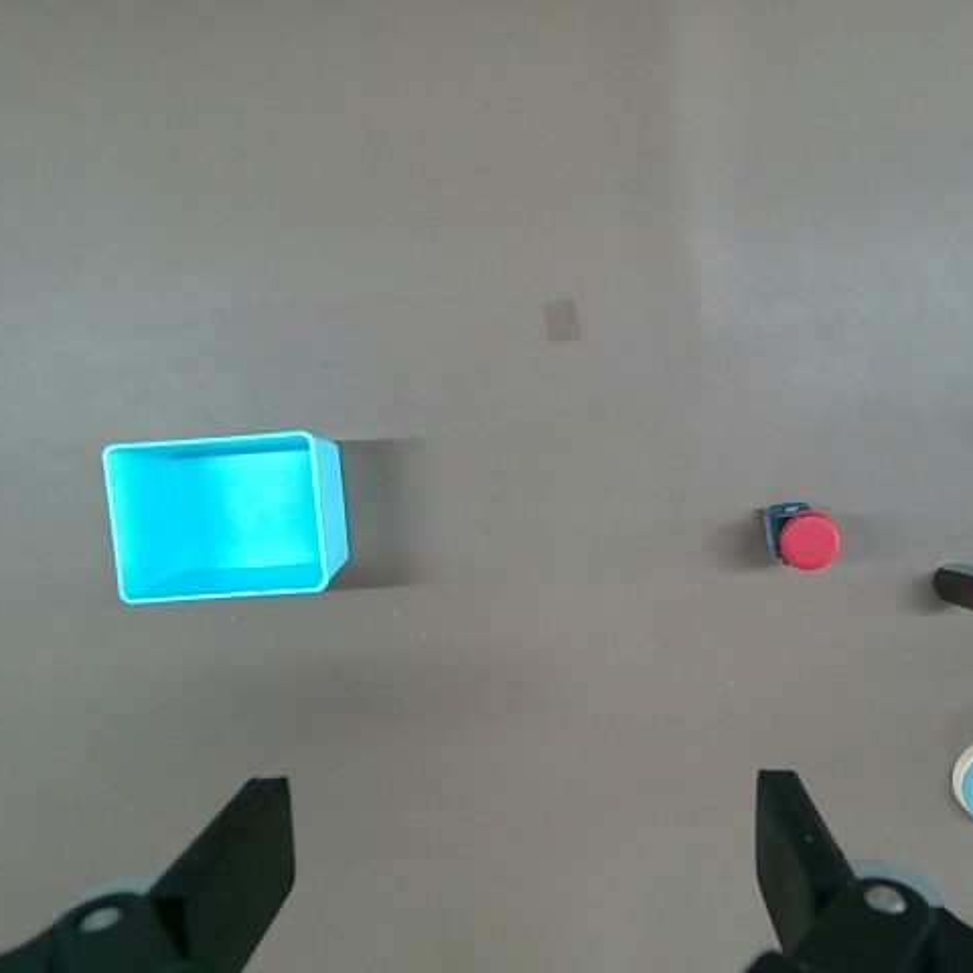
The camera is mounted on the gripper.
Please tell me the depth of the red button at (x=807, y=538) as seen from the camera. In centimetres, please. No need to be exact. -> ~51 cm
What's the sideways correction so the jaws line up with the red button at (x=807, y=538)? In centimetres, please. No need to be exact. -> 16 cm right
